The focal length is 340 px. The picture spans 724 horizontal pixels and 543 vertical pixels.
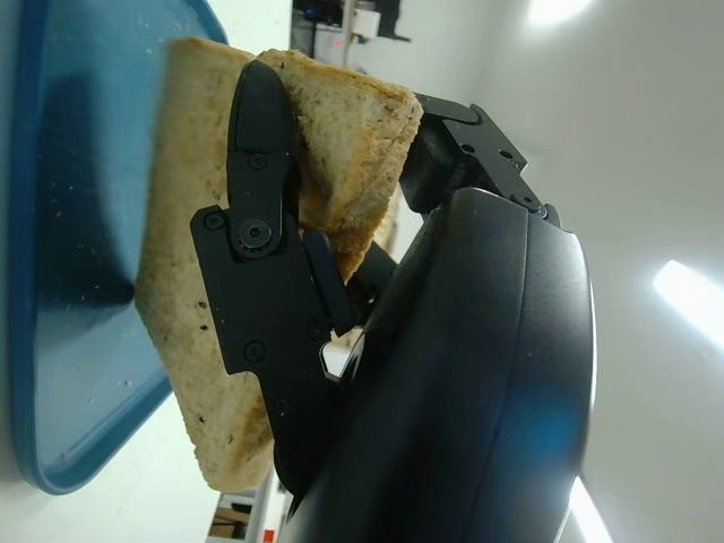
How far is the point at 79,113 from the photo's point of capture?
0.413 feet

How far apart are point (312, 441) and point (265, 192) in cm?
5.3

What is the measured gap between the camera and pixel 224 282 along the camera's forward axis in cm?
7.2

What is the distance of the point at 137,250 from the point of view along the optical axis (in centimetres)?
17.8

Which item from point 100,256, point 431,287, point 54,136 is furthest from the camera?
point 100,256

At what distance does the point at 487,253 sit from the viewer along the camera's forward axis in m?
0.06

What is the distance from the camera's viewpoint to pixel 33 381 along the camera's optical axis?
0.393 ft

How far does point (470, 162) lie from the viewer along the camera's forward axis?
9.5 cm

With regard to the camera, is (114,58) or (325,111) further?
(114,58)

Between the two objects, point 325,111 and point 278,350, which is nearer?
point 278,350

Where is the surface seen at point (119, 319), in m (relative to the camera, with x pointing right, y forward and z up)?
(-0.120, 0.175, -0.027)

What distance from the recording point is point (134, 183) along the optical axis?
16.5cm

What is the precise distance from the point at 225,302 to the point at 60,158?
0.10m

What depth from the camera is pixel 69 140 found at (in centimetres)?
12.4

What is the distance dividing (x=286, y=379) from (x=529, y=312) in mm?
49

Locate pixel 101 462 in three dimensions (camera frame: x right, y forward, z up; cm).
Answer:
(-12.4, 16.5, -9.6)

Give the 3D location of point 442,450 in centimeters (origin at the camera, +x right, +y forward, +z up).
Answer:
(1.4, 5.1, -2.8)

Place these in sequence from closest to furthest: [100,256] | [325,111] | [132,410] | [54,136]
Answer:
[325,111] → [54,136] → [100,256] → [132,410]

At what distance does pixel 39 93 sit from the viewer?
0.348 ft

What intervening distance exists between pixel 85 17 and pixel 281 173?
0.11 m

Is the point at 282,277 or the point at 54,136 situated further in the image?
the point at 54,136

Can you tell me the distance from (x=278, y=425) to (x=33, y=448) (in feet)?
0.41
